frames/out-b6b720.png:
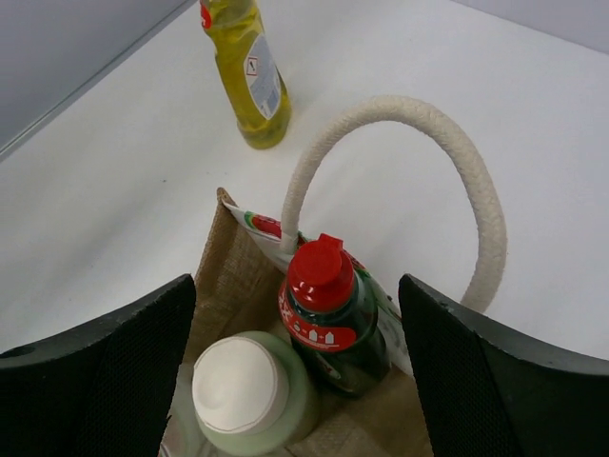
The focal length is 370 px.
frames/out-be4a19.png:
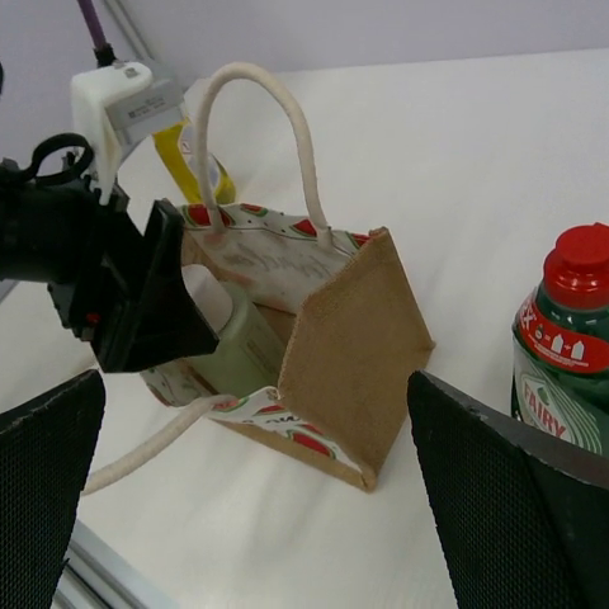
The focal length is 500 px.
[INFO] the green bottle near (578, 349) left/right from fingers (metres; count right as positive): +0.139
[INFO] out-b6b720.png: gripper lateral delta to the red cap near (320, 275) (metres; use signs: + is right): +0.011
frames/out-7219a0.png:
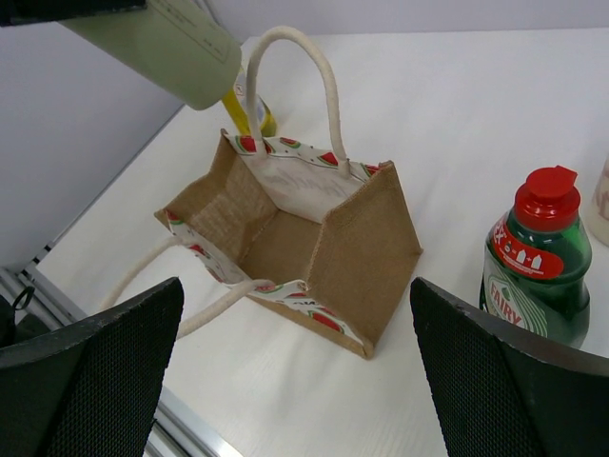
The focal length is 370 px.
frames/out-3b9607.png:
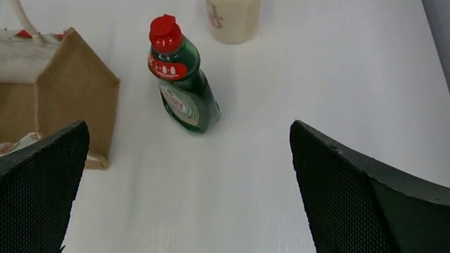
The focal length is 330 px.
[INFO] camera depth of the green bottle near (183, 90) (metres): 0.347
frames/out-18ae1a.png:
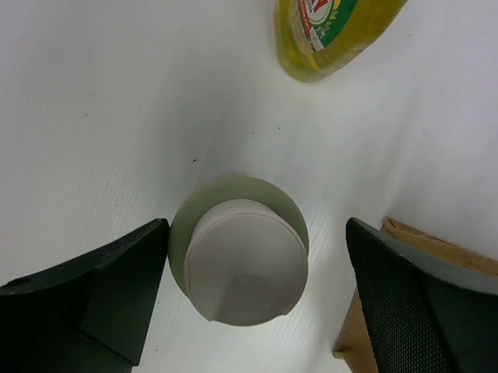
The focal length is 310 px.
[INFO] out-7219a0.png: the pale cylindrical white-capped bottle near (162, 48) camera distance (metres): 0.266
